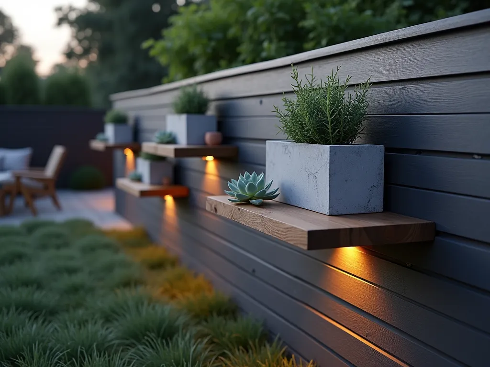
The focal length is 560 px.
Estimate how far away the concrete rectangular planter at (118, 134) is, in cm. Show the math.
Edge pixels: (104, 132), (132, 132)
Real span ≈ 32.0 cm
Span in pixels = 132 − 104 = 28 px
Distance = focal length × real span / span in pixels = 560 × 32.0 / 28 = 640.0 cm
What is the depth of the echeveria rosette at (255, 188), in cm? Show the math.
Edge pixels: (224, 190), (279, 195)
Real span ≈ 21.9 cm
Span in pixels = √((279 − 224)² + (195 − 190)²) = 55 px
Distance = focal length × real span / span in pixels = 560 × 21.9 / 55 = 223.0 cm
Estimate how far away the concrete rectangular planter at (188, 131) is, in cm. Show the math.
Edge pixels: (165, 129), (217, 129)
Real span ≈ 35.0 cm
Span in pixels = 217 − 165 = 52 px
Distance = focal length × real span / span in pixels = 560 × 35.0 / 52 = 376.9 cm
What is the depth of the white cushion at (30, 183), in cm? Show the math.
Edge pixels: (20, 179), (43, 187)
Real span ≈ 34.2 cm
Span in pixels = √((43 − 20)² + (187 − 179)²) = 24 px
Distance = focal length × real span / span in pixels = 560 × 34.2 / 24 = 798.0 cm
